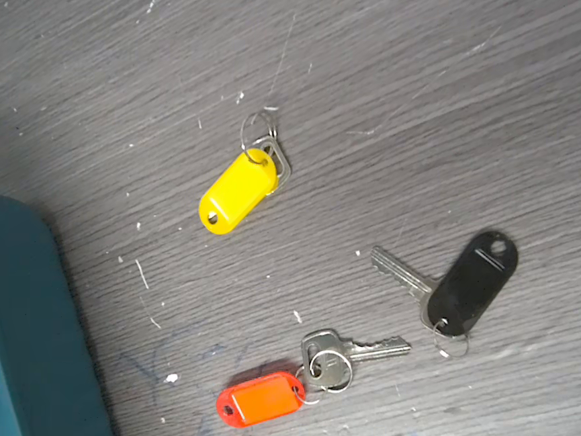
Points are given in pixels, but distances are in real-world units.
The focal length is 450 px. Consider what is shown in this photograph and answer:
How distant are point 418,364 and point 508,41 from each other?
0.14 m

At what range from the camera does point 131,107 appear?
10.70 inches

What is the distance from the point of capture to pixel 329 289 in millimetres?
221

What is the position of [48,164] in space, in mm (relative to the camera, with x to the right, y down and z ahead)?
(-144, -28, 295)

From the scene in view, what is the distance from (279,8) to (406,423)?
0.20m

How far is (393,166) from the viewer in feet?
0.70

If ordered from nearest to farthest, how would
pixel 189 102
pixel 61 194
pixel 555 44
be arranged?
pixel 555 44 → pixel 189 102 → pixel 61 194

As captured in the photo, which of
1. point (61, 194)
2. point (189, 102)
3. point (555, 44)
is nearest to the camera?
point (555, 44)

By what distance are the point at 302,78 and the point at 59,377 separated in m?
0.19

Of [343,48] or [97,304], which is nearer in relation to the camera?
[343,48]

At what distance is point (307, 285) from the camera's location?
226mm

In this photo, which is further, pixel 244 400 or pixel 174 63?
pixel 174 63

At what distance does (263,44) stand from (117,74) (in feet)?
0.30

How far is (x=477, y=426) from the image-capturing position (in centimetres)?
19.1

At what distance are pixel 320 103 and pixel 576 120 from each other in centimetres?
11.5

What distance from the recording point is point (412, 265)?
0.21 meters

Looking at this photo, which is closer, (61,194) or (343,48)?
(343,48)

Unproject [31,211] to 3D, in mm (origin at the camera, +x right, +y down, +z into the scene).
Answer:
(-146, -2, 276)

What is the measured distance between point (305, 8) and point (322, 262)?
4.58 inches

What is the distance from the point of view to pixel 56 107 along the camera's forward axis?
0.29 metres

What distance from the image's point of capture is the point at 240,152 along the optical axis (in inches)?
9.60

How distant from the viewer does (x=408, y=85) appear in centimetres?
21.2

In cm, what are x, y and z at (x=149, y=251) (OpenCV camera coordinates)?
(-7.8, 1.9, 26.3)
